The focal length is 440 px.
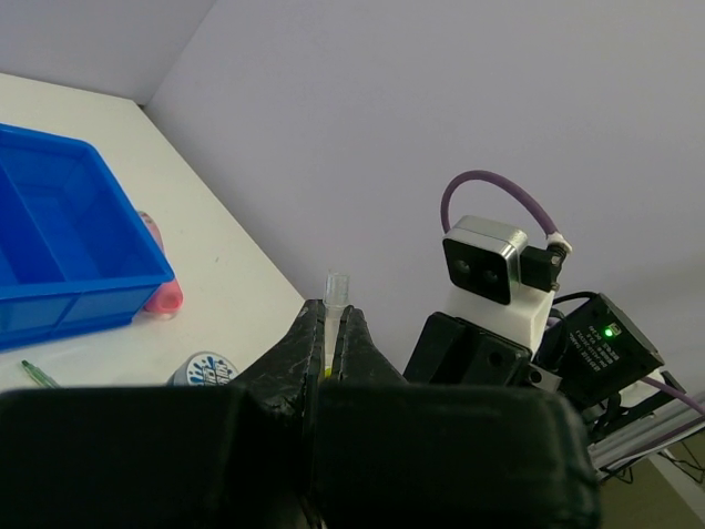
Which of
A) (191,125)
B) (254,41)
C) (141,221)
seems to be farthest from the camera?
(191,125)

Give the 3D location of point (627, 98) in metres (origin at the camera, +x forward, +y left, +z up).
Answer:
(0.586, -0.374, 0.226)

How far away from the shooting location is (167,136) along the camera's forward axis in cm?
83.6

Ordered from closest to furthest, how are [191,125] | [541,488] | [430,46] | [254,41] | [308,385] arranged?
[541,488] → [308,385] → [430,46] → [254,41] → [191,125]

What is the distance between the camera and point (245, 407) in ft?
0.134

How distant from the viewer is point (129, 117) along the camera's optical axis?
747 millimetres

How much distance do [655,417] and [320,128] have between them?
2.286ft

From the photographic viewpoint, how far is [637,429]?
0.660 m

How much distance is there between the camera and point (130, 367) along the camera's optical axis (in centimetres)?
42.8

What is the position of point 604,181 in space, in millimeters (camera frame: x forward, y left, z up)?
(616, -360, 119)

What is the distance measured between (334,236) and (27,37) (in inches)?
20.17

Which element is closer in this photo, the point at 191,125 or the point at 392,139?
the point at 392,139

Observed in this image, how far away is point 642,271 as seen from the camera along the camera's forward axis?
0.624 meters

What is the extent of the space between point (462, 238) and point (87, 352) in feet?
1.201

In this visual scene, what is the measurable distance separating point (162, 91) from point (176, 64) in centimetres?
5.8

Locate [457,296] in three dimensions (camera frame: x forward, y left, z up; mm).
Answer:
(259, -62, -19)

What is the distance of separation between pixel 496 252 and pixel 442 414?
0.204 m

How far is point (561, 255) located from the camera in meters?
0.231

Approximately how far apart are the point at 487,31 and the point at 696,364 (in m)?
0.572

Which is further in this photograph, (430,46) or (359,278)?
(359,278)

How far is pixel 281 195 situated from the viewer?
78.1 cm

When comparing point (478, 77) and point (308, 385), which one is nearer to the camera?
point (308, 385)

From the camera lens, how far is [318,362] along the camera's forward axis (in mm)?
99
